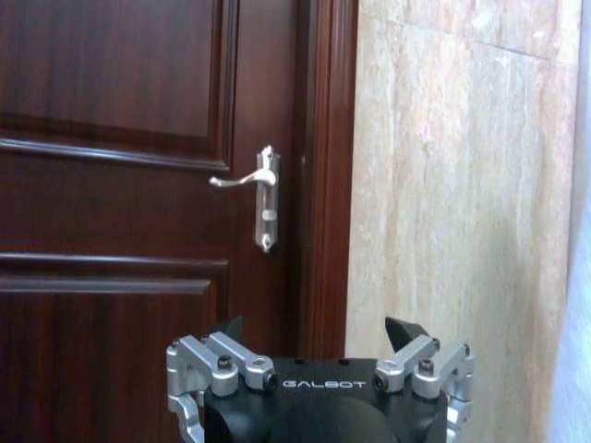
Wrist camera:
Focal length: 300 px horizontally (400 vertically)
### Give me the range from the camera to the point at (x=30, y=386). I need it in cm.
about 47.7 cm

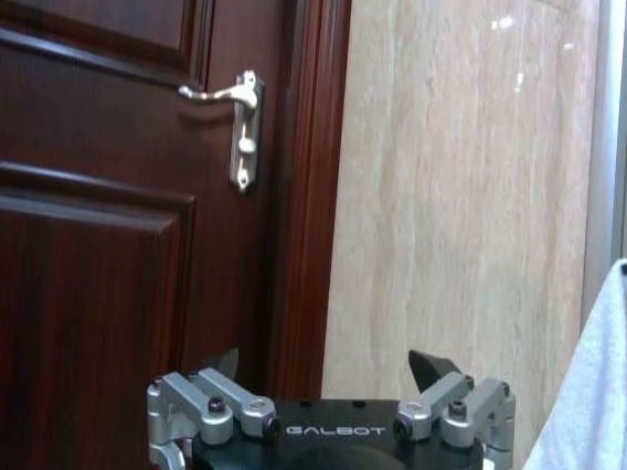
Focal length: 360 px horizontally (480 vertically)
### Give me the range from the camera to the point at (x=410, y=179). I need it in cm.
about 55.0 cm

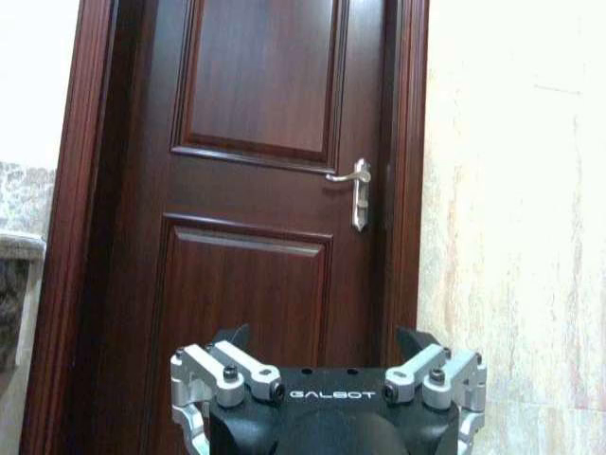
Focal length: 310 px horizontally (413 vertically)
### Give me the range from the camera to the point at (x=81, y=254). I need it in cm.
about 64.0 cm

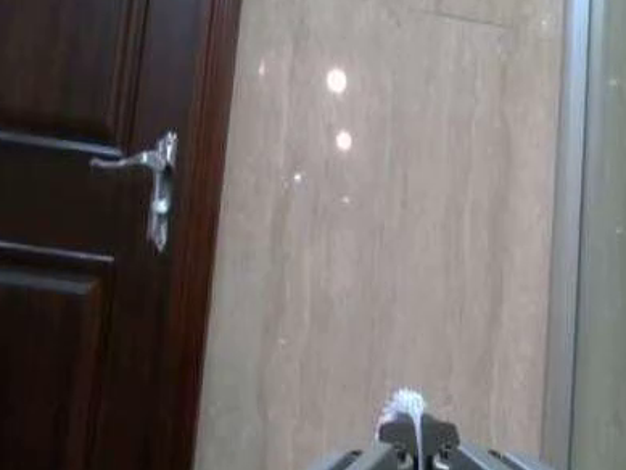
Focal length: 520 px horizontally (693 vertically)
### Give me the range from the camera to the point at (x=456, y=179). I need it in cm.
about 77.2 cm

